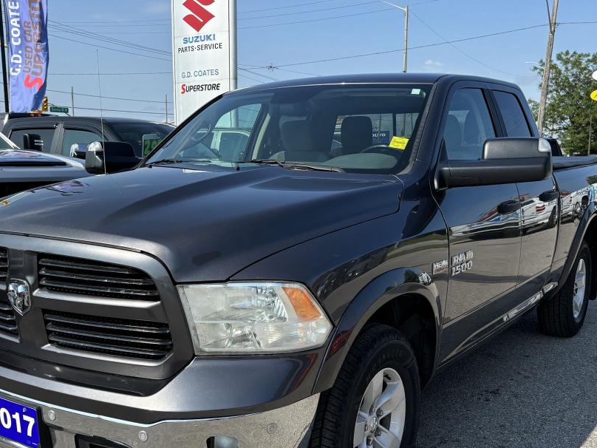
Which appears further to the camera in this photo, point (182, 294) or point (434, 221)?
point (434, 221)

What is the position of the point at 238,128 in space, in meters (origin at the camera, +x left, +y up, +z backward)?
(0.34, 0.53, -3.98)

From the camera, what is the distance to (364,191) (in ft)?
9.48

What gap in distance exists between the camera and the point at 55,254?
7.69 ft

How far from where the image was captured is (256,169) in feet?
10.8

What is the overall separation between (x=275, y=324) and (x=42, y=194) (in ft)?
4.06

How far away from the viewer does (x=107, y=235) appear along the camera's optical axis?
90.8 inches

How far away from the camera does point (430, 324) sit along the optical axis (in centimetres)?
318

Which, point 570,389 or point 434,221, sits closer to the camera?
point 434,221

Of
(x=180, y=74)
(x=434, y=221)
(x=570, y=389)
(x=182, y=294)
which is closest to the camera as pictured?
(x=182, y=294)

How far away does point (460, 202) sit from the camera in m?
3.42

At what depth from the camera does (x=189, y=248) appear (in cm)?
226

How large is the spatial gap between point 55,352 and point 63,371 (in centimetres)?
8

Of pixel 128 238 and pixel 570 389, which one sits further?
pixel 570 389

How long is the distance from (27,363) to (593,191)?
464cm

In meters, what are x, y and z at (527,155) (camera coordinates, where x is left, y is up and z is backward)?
(-1.00, 0.30, -3.27)

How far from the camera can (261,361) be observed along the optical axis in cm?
222

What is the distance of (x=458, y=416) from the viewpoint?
395 cm

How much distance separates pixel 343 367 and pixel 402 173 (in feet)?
3.52

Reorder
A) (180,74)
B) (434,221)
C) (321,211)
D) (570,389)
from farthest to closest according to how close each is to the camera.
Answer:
(180,74) → (570,389) → (434,221) → (321,211)

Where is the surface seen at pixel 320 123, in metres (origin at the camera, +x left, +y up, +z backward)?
(-0.11, 0.51, -3.68)

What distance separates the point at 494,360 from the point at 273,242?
10.4 ft

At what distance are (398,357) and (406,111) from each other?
133 centimetres
